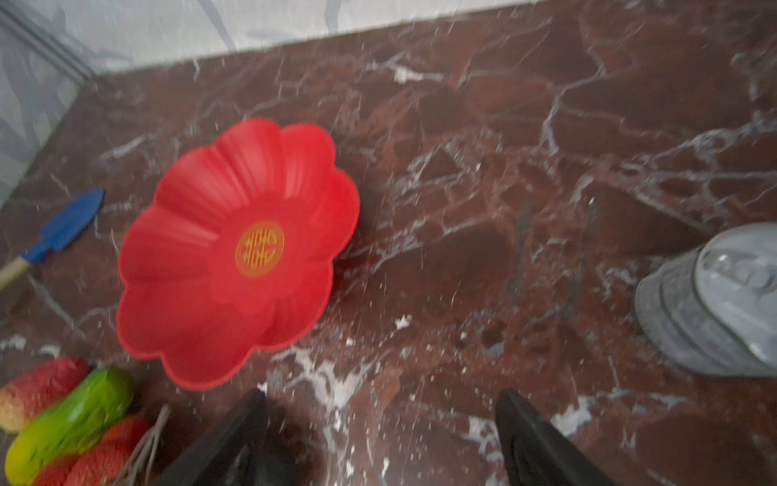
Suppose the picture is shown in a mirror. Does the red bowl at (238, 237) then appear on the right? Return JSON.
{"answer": "yes"}
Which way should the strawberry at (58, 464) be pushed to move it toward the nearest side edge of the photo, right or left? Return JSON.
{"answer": "left"}
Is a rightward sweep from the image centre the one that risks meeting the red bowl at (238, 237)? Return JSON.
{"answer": "no"}
